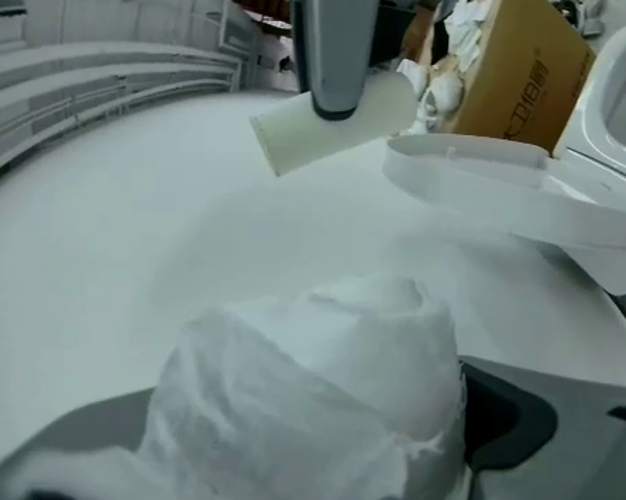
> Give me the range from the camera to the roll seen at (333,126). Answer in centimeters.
About 11.1 centimetres
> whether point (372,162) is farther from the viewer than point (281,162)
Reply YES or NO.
YES
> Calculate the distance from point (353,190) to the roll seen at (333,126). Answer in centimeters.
About 38.7 centimetres
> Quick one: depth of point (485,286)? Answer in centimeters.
About 28.2 centimetres
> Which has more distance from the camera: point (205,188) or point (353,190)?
Point (353,190)
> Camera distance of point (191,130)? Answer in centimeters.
About 73.8 centimetres
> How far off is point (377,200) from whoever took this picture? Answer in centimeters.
About 46.0 centimetres
